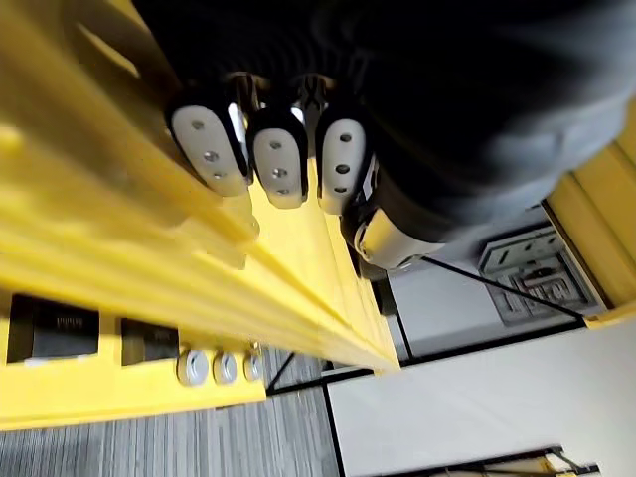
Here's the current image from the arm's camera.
Q: Does the camera see pixel <111, 271> at a greater distance than pixel <603, 184>?
A: No.
Q: How far into the scene is pixel <200, 227>, counting from the camera? In inches, please.
A: Around 4.7 inches.
Q: Find the distance between pixel <187, 187> and the camera. In inches, please.
A: Around 3.9 inches.
Q: Which is nearer in depth, pixel <228, 211> or pixel <313, 152>?
A: Pixel <313, 152>.
Q: How long would a straight line from pixel <200, 227> to pixel <347, 235> be? In inches, please.
A: Around 2.3 inches.
Q: So how far away from us is pixel <347, 235> in this picture? In inches, please.
A: Around 4.5 inches.
Q: Determine the distance from pixel <313, 152> to pixel <228, 211>. In inches, please.
A: Around 1.8 inches.
